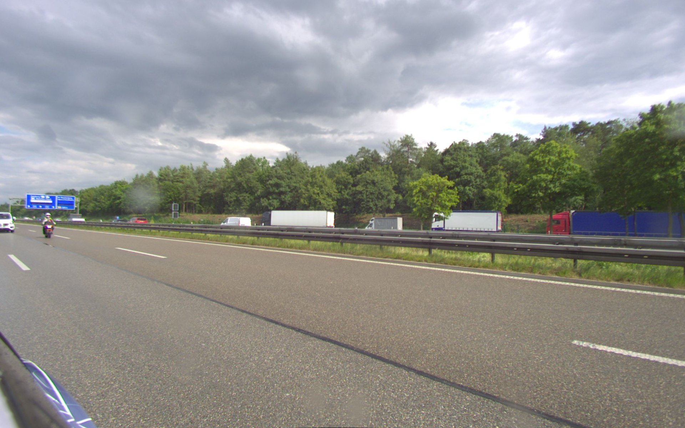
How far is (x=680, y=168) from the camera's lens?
25494 mm

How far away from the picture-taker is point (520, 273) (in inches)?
352

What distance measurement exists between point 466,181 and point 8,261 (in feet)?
205

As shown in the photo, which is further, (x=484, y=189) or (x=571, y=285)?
(x=484, y=189)

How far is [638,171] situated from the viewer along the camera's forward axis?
29.6 metres

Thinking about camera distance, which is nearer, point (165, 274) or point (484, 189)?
point (165, 274)

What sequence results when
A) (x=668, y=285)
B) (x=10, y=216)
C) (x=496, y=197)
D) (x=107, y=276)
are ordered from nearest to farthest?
1. (x=668, y=285)
2. (x=107, y=276)
3. (x=10, y=216)
4. (x=496, y=197)

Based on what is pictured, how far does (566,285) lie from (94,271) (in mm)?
11822

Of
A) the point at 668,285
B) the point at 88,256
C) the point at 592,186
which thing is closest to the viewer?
the point at 668,285

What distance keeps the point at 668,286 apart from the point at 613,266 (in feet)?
6.72

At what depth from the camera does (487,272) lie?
9.53m

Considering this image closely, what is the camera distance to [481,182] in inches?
2588

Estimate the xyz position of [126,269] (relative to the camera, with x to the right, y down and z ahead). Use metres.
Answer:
(-6.11, 1.59, 10.30)

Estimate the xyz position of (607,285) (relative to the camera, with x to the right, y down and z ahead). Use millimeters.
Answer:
(5896, 1550, 7773)

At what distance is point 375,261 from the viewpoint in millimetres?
11940

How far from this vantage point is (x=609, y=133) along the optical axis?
71.7 m

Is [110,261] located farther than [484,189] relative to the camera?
No

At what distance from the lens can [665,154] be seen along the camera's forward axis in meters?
27.2

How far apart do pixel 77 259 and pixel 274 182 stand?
66089mm

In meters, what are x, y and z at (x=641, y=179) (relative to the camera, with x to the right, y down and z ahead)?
(24.02, -2.51, 28.09)

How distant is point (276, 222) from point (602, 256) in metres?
66.3

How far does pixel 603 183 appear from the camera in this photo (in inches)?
1290

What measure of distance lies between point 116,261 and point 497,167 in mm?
64052
